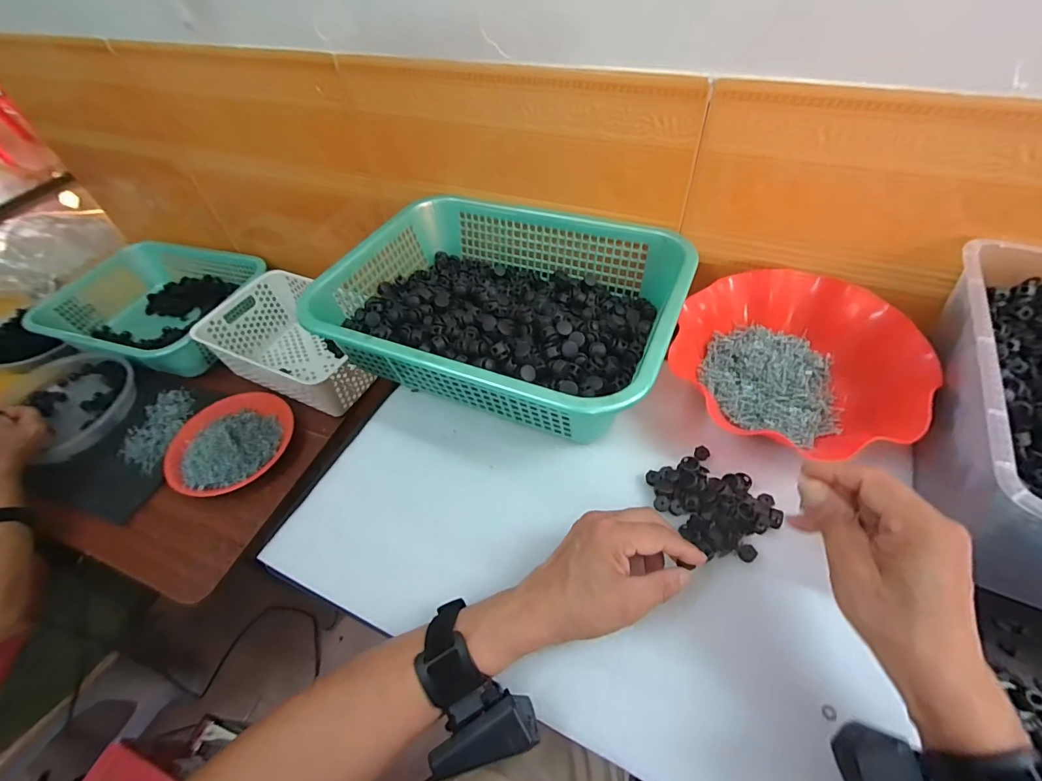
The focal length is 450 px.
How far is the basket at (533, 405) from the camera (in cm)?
53.2
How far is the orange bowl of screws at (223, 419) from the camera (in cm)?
73.8
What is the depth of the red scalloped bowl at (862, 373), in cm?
46.3
